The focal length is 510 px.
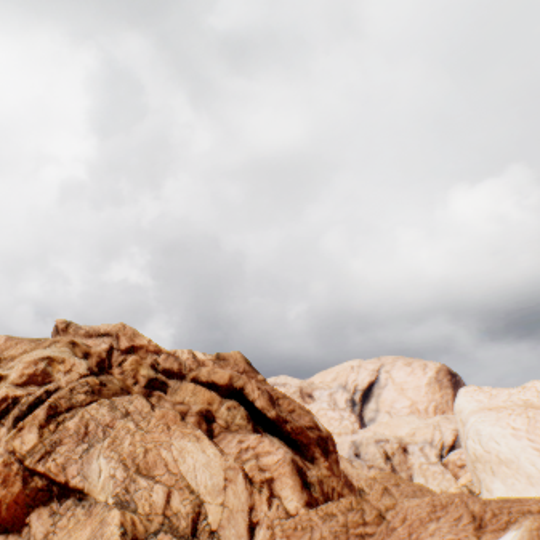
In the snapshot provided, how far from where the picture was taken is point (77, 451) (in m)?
28.9

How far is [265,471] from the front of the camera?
3460cm

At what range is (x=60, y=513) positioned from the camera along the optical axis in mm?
27314

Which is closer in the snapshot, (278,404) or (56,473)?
(56,473)

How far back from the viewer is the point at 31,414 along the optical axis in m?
29.7

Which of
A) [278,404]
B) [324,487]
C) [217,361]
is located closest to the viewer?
[324,487]

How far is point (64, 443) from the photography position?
94.7ft

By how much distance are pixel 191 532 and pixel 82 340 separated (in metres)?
16.9

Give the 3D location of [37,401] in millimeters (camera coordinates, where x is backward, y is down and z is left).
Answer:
(-30315, 8365, 14442)

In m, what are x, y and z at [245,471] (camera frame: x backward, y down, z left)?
(-33.03, 12.56, 1.89)

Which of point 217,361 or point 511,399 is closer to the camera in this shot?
point 511,399

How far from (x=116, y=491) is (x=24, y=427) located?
643cm

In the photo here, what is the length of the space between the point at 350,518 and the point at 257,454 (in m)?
7.46

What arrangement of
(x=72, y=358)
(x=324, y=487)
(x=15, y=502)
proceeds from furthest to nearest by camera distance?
(x=324, y=487) > (x=72, y=358) > (x=15, y=502)

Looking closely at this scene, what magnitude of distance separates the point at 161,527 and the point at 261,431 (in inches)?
570

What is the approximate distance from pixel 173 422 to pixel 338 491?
15.8m

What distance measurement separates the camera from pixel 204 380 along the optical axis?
40.0m

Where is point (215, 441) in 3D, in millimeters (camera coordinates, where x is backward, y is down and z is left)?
(-35612, 11732, 4061)

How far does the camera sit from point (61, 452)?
28.5 metres

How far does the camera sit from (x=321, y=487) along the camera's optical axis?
122ft

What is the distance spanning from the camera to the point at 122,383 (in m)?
36.5

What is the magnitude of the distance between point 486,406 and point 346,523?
16.4 metres

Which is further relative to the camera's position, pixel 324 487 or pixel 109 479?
pixel 324 487
